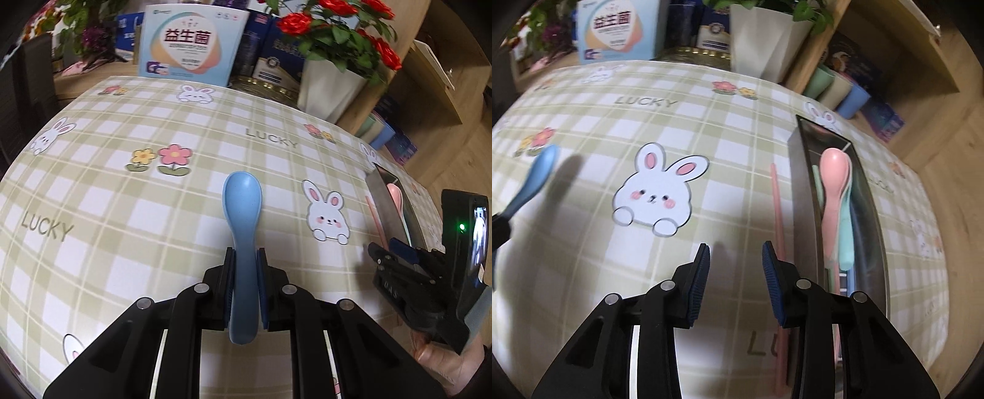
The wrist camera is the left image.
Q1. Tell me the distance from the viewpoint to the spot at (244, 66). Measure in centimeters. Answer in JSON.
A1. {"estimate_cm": 50.3}

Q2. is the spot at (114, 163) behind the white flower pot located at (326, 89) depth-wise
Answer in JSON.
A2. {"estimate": false}

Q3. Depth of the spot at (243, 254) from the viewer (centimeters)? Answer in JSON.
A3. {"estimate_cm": 12.6}

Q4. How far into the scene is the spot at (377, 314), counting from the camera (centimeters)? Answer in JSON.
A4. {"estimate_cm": 16.1}

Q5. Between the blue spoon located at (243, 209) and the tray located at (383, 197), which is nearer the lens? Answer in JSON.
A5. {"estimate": "blue spoon"}

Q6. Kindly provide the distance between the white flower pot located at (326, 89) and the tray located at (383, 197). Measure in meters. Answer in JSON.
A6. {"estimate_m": 0.286}

